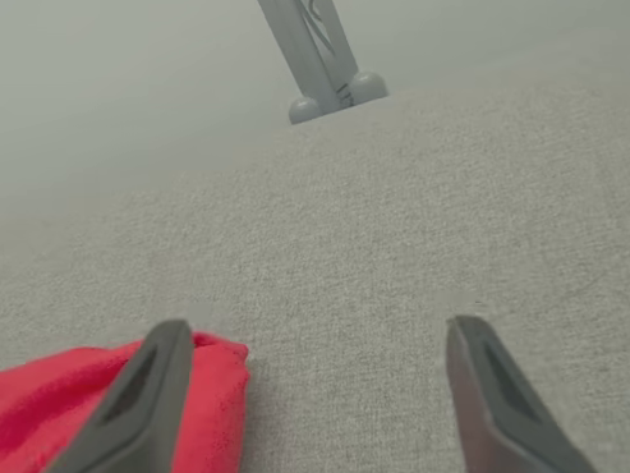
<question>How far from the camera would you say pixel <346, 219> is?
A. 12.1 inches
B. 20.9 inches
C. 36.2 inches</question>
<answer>A</answer>
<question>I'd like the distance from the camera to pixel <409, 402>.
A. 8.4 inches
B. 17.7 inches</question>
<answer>A</answer>
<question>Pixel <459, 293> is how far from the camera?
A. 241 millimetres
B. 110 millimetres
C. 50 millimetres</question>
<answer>A</answer>
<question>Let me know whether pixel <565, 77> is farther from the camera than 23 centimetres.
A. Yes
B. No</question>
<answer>A</answer>
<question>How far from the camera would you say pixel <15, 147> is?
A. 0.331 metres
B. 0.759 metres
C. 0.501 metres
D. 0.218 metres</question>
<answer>B</answer>
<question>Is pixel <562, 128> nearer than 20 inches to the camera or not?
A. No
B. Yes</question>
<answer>B</answer>
